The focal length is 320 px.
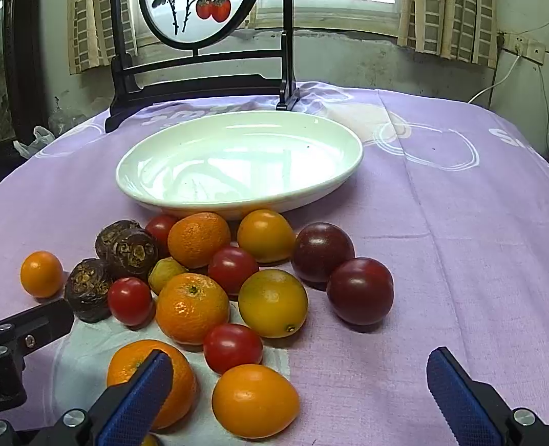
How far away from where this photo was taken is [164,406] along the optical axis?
11.7 cm

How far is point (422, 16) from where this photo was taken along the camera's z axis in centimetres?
68.7

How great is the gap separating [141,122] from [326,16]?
2.625ft

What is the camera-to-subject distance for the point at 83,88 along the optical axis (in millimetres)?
1238

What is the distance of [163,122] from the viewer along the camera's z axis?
49.6 cm

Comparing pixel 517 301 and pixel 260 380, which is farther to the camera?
pixel 517 301

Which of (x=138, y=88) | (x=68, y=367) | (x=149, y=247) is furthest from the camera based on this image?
(x=138, y=88)

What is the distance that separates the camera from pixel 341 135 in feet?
1.15

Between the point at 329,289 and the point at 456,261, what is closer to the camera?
the point at 329,289

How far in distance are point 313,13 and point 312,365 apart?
1156mm

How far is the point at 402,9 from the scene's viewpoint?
77.3 centimetres

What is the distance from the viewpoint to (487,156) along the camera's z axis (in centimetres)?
35.6

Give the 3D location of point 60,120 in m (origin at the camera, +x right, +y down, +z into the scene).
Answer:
(-1.114, -0.565, 1.305)

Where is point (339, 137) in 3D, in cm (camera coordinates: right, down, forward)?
(7.3, -10.0, 35.1)

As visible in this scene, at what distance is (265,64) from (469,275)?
1.10 metres

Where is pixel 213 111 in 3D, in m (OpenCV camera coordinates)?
(-0.110, -0.199, 0.530)

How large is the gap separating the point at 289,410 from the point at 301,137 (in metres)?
0.34

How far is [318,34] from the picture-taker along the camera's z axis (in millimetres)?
978

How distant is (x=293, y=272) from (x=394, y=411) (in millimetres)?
115

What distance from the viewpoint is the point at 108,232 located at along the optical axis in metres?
0.24

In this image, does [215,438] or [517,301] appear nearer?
[215,438]

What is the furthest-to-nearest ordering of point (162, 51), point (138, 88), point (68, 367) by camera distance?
point (162, 51) > point (138, 88) > point (68, 367)

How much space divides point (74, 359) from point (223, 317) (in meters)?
0.11
